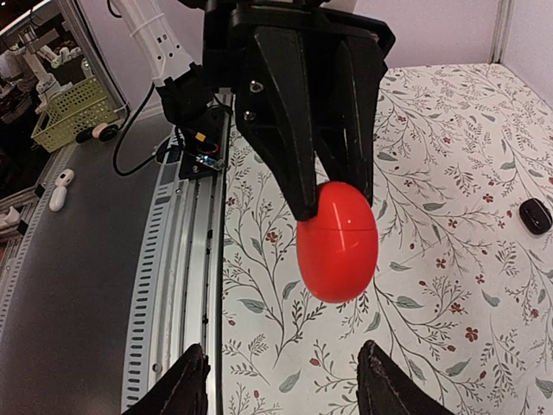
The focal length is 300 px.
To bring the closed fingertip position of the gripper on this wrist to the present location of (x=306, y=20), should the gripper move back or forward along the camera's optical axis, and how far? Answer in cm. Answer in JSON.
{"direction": "forward", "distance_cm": 2.2}

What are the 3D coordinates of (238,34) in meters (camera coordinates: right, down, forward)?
(-0.016, -0.073, 0.110)

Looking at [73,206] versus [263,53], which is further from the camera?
[73,206]

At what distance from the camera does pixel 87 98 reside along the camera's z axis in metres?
0.794

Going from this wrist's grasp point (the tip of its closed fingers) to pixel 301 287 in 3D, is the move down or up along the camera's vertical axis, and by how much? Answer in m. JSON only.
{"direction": "down", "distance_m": 0.041}

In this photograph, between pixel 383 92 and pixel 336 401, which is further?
pixel 383 92

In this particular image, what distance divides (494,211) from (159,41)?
53.6 centimetres

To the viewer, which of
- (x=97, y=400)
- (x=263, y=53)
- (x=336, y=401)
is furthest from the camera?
(x=97, y=400)

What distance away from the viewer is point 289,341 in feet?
0.962

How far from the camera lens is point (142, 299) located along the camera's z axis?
1.164ft

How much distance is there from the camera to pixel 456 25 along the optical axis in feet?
1.804

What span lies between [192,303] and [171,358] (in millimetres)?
73

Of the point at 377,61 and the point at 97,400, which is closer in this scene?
the point at 377,61

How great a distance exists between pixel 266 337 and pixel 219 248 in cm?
13.8

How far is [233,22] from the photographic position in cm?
10.7

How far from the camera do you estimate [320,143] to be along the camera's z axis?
0.151 metres

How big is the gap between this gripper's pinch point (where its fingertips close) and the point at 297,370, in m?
0.215

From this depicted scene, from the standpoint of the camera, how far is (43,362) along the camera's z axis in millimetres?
310

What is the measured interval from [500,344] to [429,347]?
0.087 meters

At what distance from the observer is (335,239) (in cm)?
9.7

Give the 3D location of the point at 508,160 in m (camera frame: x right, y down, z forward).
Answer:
(0.377, -0.074, 0.374)

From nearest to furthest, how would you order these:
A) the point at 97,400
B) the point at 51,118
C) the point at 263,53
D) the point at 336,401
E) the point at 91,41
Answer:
the point at 263,53, the point at 336,401, the point at 97,400, the point at 91,41, the point at 51,118

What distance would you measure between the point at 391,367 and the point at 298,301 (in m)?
0.257

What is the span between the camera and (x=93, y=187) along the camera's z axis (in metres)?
0.533

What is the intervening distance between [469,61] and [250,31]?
819 millimetres

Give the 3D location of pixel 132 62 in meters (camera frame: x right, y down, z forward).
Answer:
(-0.345, -0.342, 0.589)

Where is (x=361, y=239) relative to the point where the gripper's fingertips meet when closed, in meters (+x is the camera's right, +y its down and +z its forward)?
(0.027, -0.041, 0.003)
